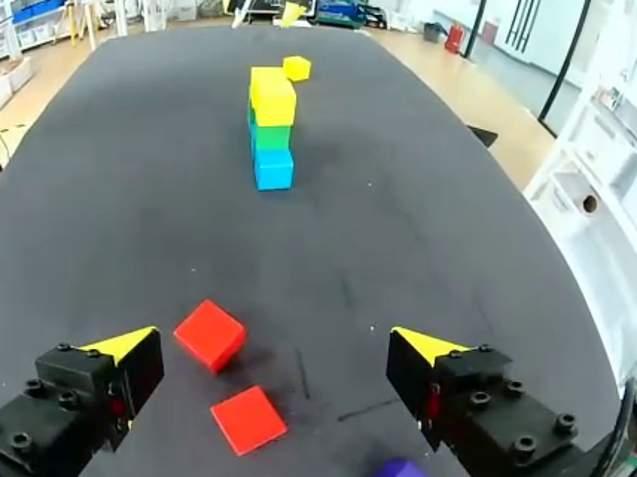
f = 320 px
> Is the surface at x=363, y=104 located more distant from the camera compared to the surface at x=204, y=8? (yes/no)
No
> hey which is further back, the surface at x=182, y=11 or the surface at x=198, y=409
The surface at x=182, y=11
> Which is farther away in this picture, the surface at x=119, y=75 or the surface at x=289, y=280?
The surface at x=119, y=75
